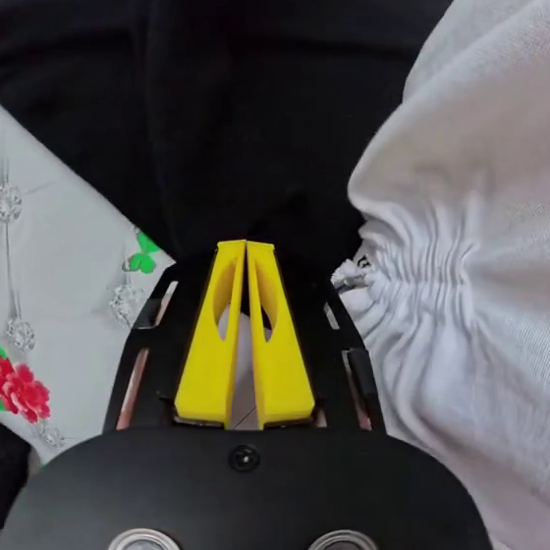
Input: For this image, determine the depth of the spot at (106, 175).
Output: 19 centimeters.
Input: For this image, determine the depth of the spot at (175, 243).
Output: 22 centimeters.
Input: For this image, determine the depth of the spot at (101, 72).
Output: 16 centimeters.
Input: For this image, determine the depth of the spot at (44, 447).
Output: 24 centimeters.
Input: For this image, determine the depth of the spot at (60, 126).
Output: 17 centimeters.
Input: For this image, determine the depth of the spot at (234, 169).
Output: 21 centimeters.
